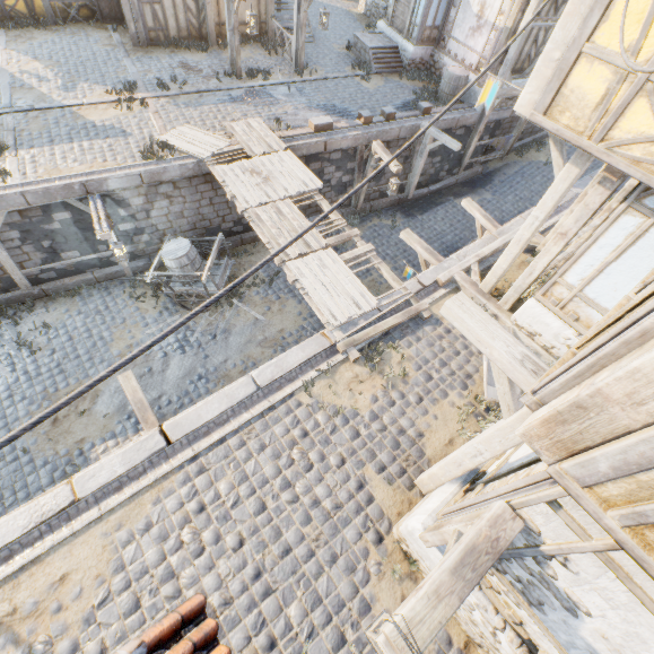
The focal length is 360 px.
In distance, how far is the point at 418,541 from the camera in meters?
5.08

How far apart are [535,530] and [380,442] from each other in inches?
134

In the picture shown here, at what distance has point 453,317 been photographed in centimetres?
371

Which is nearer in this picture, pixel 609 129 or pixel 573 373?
pixel 573 373

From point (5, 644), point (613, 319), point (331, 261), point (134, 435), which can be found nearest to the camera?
point (613, 319)

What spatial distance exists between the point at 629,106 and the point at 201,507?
8292 millimetres

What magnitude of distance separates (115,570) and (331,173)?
12.7 m

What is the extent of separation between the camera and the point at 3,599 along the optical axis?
4.82m

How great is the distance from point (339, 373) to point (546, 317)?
4.44 metres

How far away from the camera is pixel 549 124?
5493 mm

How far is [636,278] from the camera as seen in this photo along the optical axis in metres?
6.14

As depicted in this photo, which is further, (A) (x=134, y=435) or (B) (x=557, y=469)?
(A) (x=134, y=435)

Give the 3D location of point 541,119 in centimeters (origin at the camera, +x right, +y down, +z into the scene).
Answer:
(330, -320, 554)

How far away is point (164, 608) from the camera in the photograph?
499 centimetres

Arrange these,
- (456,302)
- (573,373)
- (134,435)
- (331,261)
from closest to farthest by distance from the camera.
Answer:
1. (573,373)
2. (456,302)
3. (331,261)
4. (134,435)

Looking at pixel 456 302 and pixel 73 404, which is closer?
pixel 456 302

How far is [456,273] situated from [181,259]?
7.59m

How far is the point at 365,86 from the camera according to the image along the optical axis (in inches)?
585

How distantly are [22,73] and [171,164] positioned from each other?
305 inches

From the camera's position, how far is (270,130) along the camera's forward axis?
11530 millimetres

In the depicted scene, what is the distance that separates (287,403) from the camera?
6.80m

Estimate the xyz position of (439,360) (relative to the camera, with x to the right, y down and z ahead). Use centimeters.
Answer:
(239, 71, 775)

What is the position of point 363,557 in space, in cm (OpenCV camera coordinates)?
(54, 349, 562)
